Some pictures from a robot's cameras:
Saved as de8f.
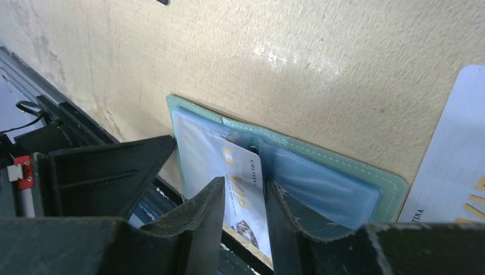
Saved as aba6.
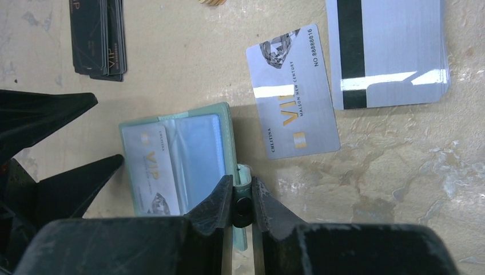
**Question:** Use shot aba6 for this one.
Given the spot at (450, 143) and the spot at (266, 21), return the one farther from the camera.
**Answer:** The spot at (266, 21).

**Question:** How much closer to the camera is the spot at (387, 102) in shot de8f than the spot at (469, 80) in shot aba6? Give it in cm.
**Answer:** 3.4 cm.

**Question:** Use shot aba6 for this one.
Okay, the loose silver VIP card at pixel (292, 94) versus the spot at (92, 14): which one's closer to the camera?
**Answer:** The loose silver VIP card at pixel (292, 94).

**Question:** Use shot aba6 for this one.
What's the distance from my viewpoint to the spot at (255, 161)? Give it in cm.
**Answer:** 19.7 cm.

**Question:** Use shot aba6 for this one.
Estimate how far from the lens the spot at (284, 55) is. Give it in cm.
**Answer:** 17.4 cm.

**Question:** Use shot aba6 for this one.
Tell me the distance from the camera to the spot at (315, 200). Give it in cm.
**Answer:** 17.8 cm.

